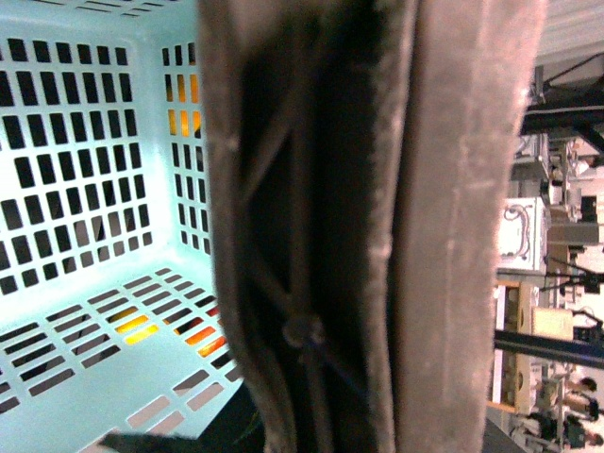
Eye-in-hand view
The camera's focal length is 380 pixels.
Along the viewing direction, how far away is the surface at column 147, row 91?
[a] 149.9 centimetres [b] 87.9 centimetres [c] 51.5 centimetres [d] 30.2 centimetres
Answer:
[d]
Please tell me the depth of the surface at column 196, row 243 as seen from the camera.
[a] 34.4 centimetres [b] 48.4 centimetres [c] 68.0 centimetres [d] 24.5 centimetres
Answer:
[a]
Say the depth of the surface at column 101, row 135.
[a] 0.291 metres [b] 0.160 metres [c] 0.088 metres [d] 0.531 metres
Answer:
[a]
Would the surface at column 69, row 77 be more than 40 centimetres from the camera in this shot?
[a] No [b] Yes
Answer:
[a]
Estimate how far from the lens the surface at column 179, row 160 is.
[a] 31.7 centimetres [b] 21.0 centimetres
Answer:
[a]
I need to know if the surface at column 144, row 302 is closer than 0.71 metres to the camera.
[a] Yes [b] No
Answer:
[a]
